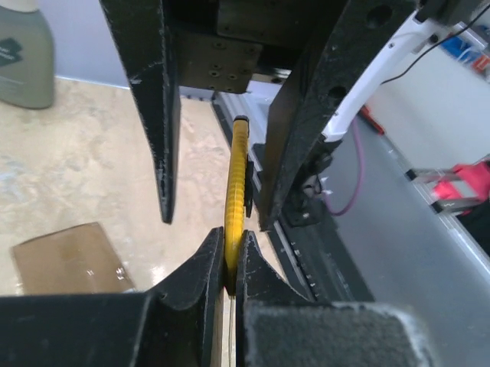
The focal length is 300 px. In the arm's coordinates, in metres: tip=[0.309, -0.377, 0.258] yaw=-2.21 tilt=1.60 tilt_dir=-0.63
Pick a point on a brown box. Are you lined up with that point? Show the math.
Brown box: at (72, 260)
Spot straight below the gripper: (233, 235)
Error right in the image ~ -0.096 m
Error up in the image ~ 0.055 m, ignoring height (the point only appears below the landing spot because of the viewpoint)
Image right, in the arm's axes = (cos(yaw), sin(yaw)) = (cos(-2.21), sin(-2.21)) = (-0.597, -0.803)
Image up, in the arm's axes = (-sin(yaw), cos(yaw)) = (0.803, -0.597)
Move = error right * image right + error up * image up = -0.096 * (-0.597, -0.803) + 0.055 * (0.803, -0.597) = (0.101, 0.044) m
New position = tip + move = (0.309, -0.377) + (0.101, 0.044) = (0.410, -0.333) m
Distance to move = sqrt(0.101**2 + 0.044**2) = 0.110 m
Lined up (within 0.02 m)? 0.110 >= 0.02, so no
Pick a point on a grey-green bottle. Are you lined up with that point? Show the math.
Grey-green bottle: at (26, 37)
Spot straight below the gripper: (233, 235)
Error right in the image ~ -0.241 m
Error up in the image ~ 0.308 m
Image right, in the arm's axes = (cos(yaw), sin(yaw)) = (cos(-2.21), sin(-2.21)) = (-0.597, -0.803)
Image up, in the arm's axes = (-sin(yaw), cos(yaw)) = (0.803, -0.597)
Move = error right * image right + error up * image up = -0.241 * (-0.597, -0.803) + 0.308 * (0.803, -0.597) = (0.391, 0.010) m
New position = tip + move = (0.309, -0.377) + (0.391, 0.010) = (0.700, -0.367) m
Distance to move = sqrt(0.391**2 + 0.010**2) = 0.391 m
Lined up (within 0.02 m)? 0.391 >= 0.02, so no
